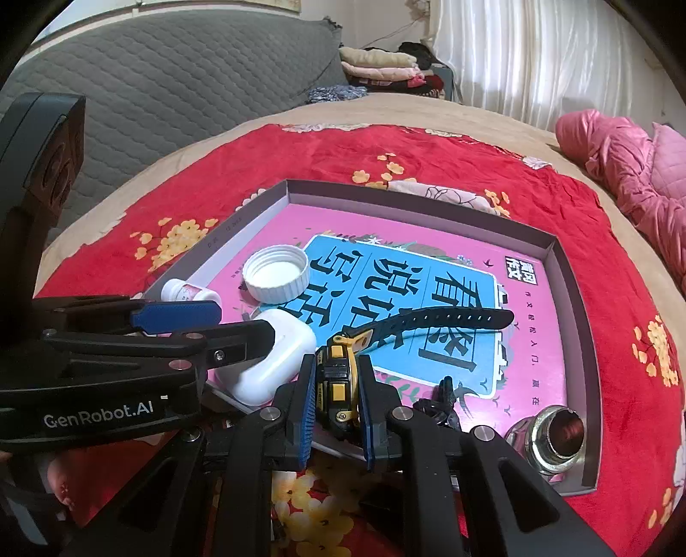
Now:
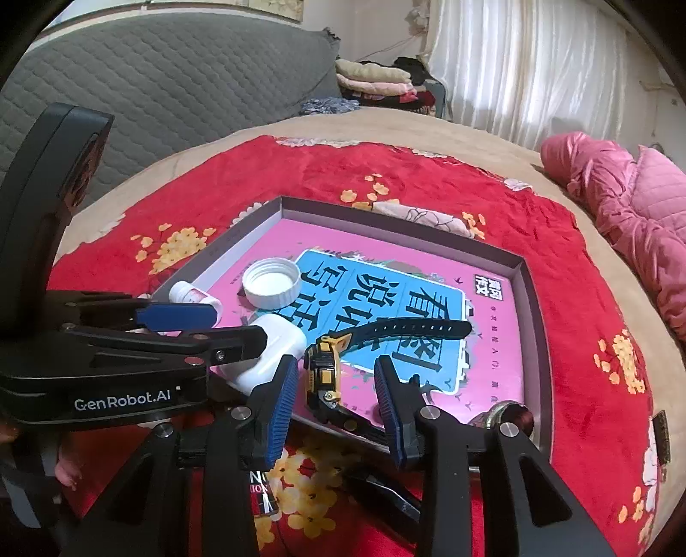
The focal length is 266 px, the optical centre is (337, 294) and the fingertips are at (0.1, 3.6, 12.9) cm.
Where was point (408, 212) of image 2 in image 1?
[427, 190]
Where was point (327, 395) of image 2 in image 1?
[340, 415]
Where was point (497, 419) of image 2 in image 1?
[545, 431]
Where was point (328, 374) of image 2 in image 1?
[341, 389]
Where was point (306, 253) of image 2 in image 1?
[316, 239]
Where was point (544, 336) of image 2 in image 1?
[587, 325]
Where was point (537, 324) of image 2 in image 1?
[577, 311]
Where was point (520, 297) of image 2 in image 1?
[555, 281]
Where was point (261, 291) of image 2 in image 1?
[264, 283]
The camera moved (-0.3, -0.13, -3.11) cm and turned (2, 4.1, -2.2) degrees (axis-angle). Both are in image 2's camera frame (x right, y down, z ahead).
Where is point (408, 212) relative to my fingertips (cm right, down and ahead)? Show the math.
Match in image 1: (427, 190)
Lens distortion: too large to triangulate
Estimated depth ≈ 31.9 cm
Right of the camera ≈ 9.0 cm
Down from the camera ≈ -10.4 cm
From the fingertips = (right, down, depth) - fingertips = (9.0, -10.4, 31.9) - (0.1, 3.6, 12.9) = (8.9, -14.0, 19.0) cm
Between the fingers? no
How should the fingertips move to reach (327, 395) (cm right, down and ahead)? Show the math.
Match in image 1: (340, 415)
Lens distortion: small
With the camera's turn undone = (340, 415) rotated by (-2, -4.1, 2.2) degrees = (316, 426)
Disparity in y = 426 - 395 = 31 px
Pixels from centre = 426 - 294 = 132 px
Depth = (focal length · move down - pixels from centre · move ahead) / disparity = (266 · (-0.13) - 132 · (-3.11)) / 31 = (-34.58 - (-410.52)) / 31 = 375.94 / 31 = 12.1 cm
Right of the camera ≈ -0.5 cm
Down from the camera ≈ 4.9 cm
From the fingertips = (right, down, depth) - fingertips = (-0.5, 4.9, 12.1) - (0.1, 3.6, 12.9) = (-0.6, 1.3, -0.8) cm
Between the fingers? yes
